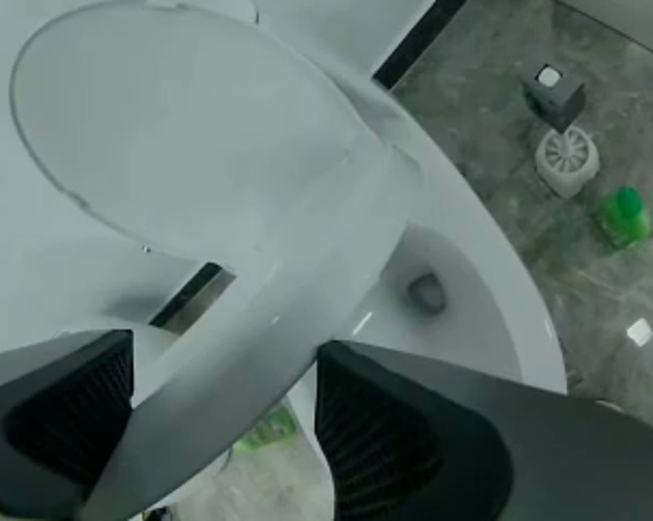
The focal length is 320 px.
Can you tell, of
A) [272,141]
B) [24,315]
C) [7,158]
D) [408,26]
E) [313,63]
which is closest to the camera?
[313,63]

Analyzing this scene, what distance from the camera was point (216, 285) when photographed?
1256mm

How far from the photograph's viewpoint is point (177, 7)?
21.8 centimetres

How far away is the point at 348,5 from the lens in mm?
574

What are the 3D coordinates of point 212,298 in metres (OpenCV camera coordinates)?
(-0.442, 0.162, 1.262)

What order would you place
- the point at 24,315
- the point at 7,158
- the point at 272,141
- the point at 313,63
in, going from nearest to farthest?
1. the point at 313,63
2. the point at 272,141
3. the point at 7,158
4. the point at 24,315

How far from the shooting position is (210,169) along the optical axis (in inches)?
14.65

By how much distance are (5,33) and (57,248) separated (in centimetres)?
66.5

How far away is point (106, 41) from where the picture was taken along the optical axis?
216 mm

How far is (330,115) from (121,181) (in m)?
0.276

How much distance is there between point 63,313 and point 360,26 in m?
1.438

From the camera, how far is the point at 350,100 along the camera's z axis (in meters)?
0.359

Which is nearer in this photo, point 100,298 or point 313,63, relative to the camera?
point 313,63

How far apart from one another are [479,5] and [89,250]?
51.09 inches

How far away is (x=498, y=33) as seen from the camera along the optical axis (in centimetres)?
65.4

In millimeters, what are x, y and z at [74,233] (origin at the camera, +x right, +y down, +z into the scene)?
(-704, -47, 745)

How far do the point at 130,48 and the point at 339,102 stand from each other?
9.39 inches

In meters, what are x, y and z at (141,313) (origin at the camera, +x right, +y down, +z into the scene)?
(-0.787, 0.266, 1.295)

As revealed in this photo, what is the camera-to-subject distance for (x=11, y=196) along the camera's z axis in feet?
1.792

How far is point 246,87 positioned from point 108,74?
0.493 feet

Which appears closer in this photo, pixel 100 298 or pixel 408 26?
pixel 408 26

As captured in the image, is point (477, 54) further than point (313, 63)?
Yes

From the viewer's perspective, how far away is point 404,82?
81.2 cm
